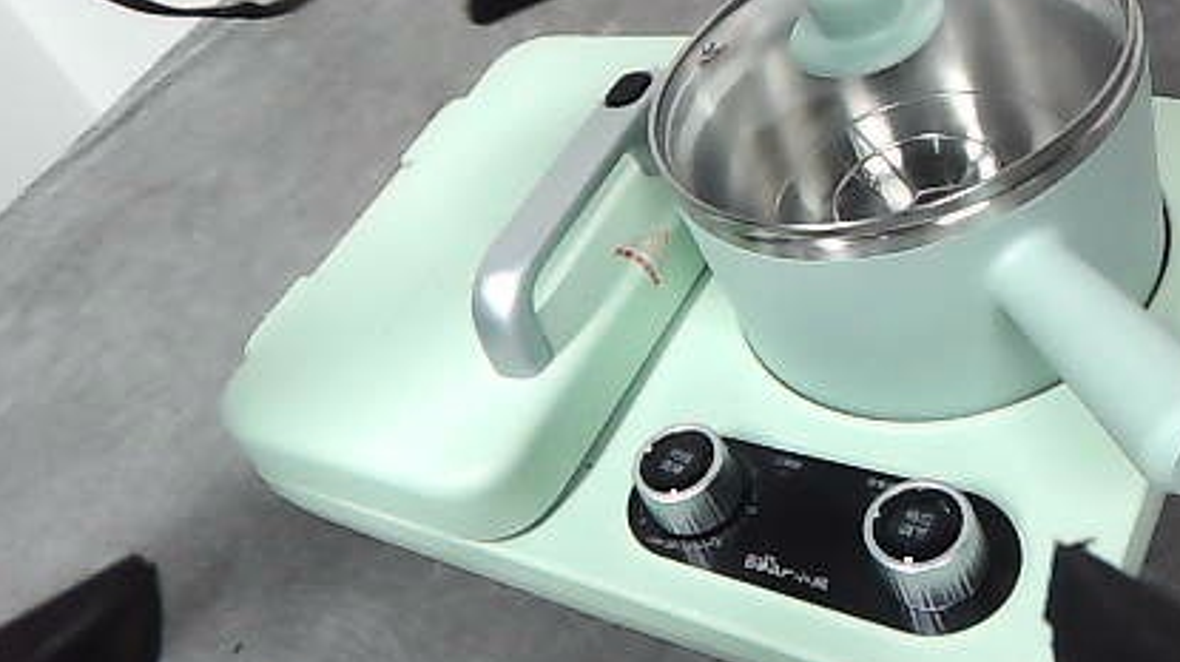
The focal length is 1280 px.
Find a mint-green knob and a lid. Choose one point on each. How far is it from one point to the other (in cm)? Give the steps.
Mint-green knob: pixel (868, 18), depth: about 38.3 cm
Lid: pixel (911, 78), depth: about 41.5 cm
Difference in the image plane: about 2.4 cm
Depth difference = 41.5 - 38.3 = 3.2 cm
Distance = sqrt(difference in the image plane^2 + depth difference^2) = sqrt(2.4^2 + 3.2^2) = 4.0 cm
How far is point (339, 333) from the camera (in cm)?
53.1
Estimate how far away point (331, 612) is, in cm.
54.0
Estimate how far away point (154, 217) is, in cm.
83.9
